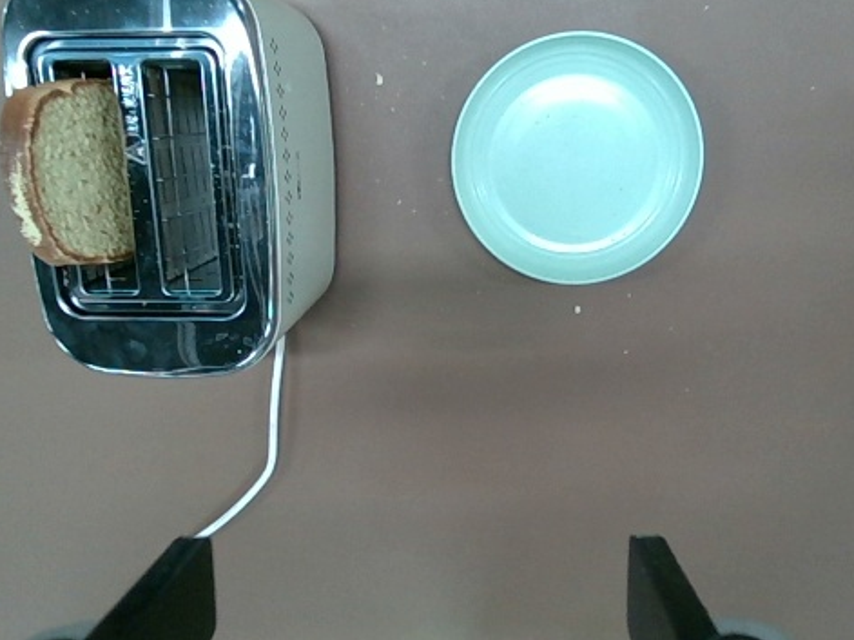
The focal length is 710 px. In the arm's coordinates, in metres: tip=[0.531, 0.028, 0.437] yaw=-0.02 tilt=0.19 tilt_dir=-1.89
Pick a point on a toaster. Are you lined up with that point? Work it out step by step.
Toaster: at (214, 67)
Going straight down, the gripper lands at: (484, 222)
Error right in the image ≈ -0.145 m
Error up in the image ≈ 0.120 m
Image right, in the arm's axes = (cos(yaw), sin(yaw)) = (cos(-0.02), sin(-0.02)) = (1.000, -0.020)
Image up, in the arm's axes = (-sin(yaw), cos(yaw)) = (0.020, 1.000)
Move = error right × image right + error up × image up = -0.145 × (1.000, -0.020) + 0.120 × (0.020, 1.000) = (-0.143, 0.123) m
Goal = tip + move = (0.531, 0.028) + (-0.143, 0.123) = (0.388, 0.151) m
Length of the move = √((-0.143)² + 0.123²) = 0.189 m
Lined up (within 0.02 m)? 0.189 ≥ 0.02, so no
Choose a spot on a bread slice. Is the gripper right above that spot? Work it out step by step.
Bread slice: at (60, 131)
Going straight down, the gripper lands at: (484, 222)
Error right in the image ≈ -0.225 m
Error up in the image ≈ 0.088 m
Image right, in the arm's axes = (cos(yaw), sin(yaw)) = (cos(-0.02), sin(-0.02)) = (1.000, -0.020)
Image up, in the arm's axes = (-sin(yaw), cos(yaw)) = (0.020, 1.000)
Move = error right × image right + error up × image up = -0.225 × (1.000, -0.020) + 0.088 × (0.020, 1.000) = (-0.223, 0.092) m
Goal = tip + move = (0.531, 0.028) + (-0.223, 0.092) = (0.308, 0.120) m
Length of the move = √((-0.223)² + 0.092²) = 0.241 m
Lined up (within 0.02 m)? 0.241 ≥ 0.02, so no
